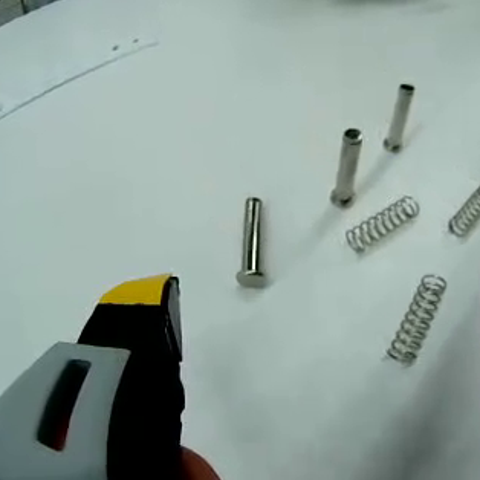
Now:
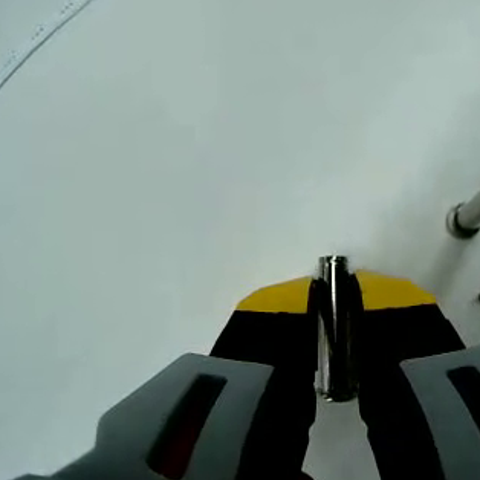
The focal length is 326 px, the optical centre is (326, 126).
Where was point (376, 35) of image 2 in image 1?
[306, 101]
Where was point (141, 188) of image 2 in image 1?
[142, 165]
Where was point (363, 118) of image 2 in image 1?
[286, 142]
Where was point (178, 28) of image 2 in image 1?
[180, 85]
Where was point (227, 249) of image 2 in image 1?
[190, 199]
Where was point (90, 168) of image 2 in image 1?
[108, 152]
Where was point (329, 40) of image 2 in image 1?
[275, 102]
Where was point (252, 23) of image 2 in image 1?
[229, 89]
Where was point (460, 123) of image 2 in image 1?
hidden
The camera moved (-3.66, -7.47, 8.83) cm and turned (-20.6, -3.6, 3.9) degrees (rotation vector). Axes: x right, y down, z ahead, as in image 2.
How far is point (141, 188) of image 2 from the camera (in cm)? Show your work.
Same point in image 1: (142, 165)
Lens distortion: too large to triangulate
Depth by eye: about 14.4 cm
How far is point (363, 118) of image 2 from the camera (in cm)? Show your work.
Same point in image 1: (286, 142)
Lens distortion: small
Corrected for the turn = (286, 142) rotated by (20.6, 3.6, -3.9) degrees = (303, 24)
Disparity in y = 24 - 118 = -94 px
Pixels from centre = 24 - 126 = -102 px
Depth = (focal length * move down - pixels from centre * move ahead) / disparity = (326 * (-7.47) - (-102) * 8.83) / (-94) = (-2435.22 - (-900.66)) / (-94) = -1534.56 / (-94) = 16.3 cm
